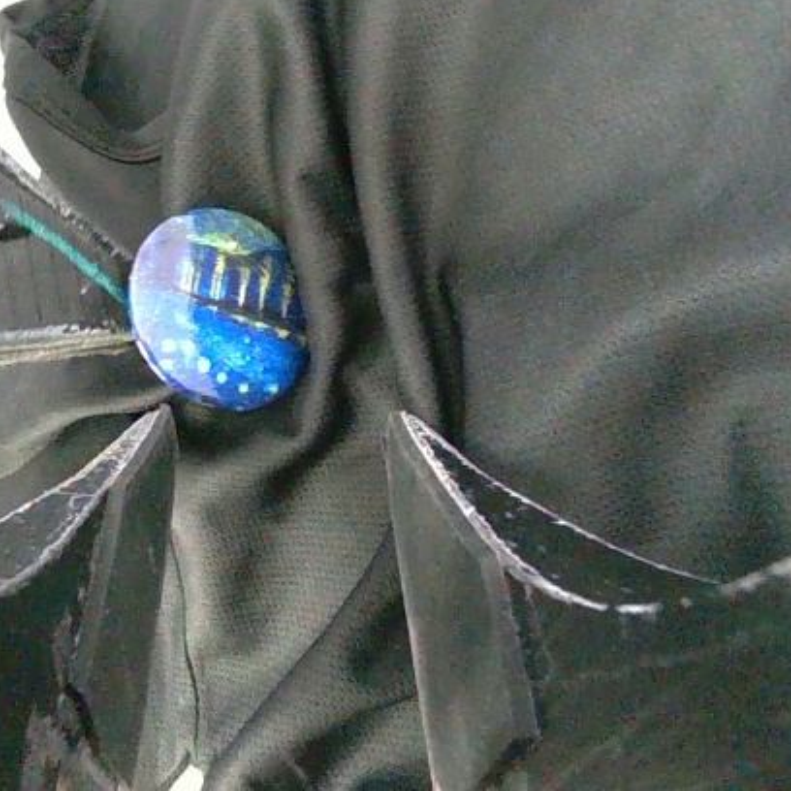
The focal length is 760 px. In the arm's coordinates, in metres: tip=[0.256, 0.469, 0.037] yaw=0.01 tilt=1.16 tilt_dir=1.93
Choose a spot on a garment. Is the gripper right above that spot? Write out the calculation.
Garment: at (569, 123)
Going straight down, the gripper lands at: (332, 435)
Error right in the picture ~ 0.055 m
Error up in the picture ~ 0.054 m
Picture right, in the arm's axes = (cos(yaw), sin(yaw)) = (cos(0.01), sin(0.01)) = (1.000, 0.010)
Picture up, in the arm's axes = (-sin(yaw), cos(yaw)) = (-0.010, 1.000)
Move = error right * picture right + error up * picture up = 0.055 * (1.000, 0.010) + 0.054 * (-0.010, 1.000) = (0.054, 0.055) m
Goal = tip + move = (0.256, 0.469) + (0.054, 0.055) = (0.310, 0.524) m
Length of the move = sqrt(0.054**2 + 0.055**2) = 0.077 m
Lined up (within 0.02 m)? 0.077 >= 0.02, so no
